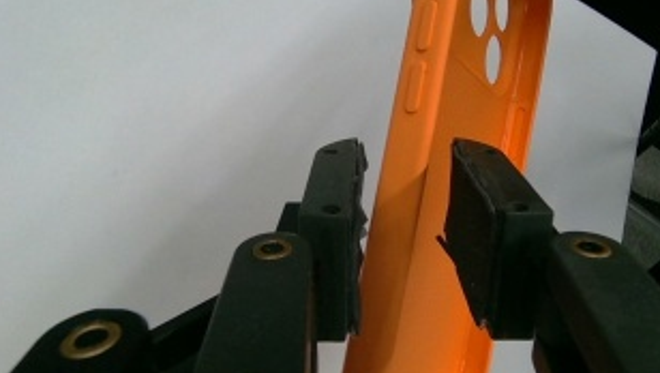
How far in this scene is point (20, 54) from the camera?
24.4cm

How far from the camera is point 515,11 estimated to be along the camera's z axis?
153 millimetres

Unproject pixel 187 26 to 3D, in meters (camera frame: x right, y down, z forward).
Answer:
(-0.083, -0.094, 0.282)

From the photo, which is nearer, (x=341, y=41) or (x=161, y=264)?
(x=161, y=264)

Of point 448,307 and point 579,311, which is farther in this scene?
point 448,307

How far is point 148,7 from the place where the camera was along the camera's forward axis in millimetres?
281

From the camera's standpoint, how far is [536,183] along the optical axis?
296 millimetres

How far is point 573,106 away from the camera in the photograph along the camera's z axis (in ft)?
1.14

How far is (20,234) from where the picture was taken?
20.4 cm

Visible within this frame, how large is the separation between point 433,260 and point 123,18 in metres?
0.23

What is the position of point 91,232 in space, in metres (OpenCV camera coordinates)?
(-0.102, 0.020, 0.211)

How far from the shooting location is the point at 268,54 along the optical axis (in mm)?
289

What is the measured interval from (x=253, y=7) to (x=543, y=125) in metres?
0.22

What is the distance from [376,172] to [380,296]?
17.0cm

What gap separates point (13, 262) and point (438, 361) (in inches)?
6.68

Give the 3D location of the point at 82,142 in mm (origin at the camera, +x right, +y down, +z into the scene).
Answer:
(-115, -21, 230)

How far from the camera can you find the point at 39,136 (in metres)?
0.23

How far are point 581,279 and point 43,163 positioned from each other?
22.8 centimetres

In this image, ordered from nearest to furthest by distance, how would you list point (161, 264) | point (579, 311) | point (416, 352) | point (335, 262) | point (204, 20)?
point (579, 311)
point (335, 262)
point (416, 352)
point (161, 264)
point (204, 20)

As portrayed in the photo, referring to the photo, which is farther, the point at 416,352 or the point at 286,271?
the point at 416,352

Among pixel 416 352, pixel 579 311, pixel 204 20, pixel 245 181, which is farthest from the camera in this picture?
pixel 204 20

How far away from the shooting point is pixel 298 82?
0.28 meters

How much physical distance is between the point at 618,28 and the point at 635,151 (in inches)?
6.42
